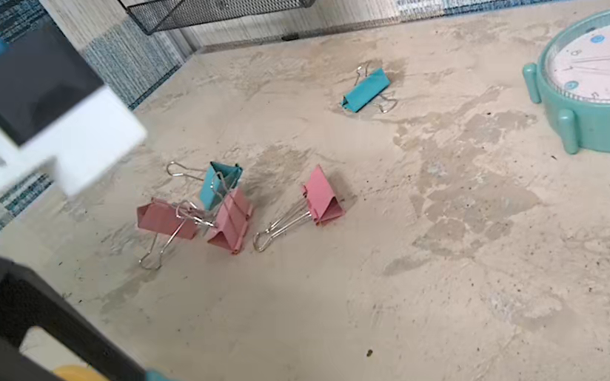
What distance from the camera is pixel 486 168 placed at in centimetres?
37.2

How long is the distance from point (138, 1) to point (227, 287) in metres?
0.611

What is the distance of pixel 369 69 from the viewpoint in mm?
571

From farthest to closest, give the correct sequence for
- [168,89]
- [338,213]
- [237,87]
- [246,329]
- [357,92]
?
[168,89], [237,87], [357,92], [338,213], [246,329]

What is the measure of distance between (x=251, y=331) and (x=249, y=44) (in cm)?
55.1

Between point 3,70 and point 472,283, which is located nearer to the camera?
point 3,70

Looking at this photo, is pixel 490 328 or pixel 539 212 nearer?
pixel 490 328

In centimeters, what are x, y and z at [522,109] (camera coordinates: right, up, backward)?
(18.7, 6.5, -40.0)

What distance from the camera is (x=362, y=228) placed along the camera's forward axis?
394 millimetres

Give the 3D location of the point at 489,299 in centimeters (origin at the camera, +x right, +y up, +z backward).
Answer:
(11.3, -6.2, -29.6)

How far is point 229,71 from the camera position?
0.770 meters

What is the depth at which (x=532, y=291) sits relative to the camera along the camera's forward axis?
0.935 ft

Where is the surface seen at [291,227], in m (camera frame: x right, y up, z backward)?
(-0.008, -0.028, -0.437)

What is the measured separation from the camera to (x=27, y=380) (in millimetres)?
161

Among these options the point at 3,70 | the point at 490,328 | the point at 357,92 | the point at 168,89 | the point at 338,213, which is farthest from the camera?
the point at 168,89

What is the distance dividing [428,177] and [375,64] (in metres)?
0.218

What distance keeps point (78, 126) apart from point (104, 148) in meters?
0.010

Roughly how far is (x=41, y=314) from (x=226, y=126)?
1.514ft

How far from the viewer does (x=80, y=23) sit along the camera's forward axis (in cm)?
82.4

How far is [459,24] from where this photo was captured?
1.811 feet

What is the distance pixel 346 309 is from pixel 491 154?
159 millimetres

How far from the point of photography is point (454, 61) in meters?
0.502

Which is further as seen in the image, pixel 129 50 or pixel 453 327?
pixel 129 50
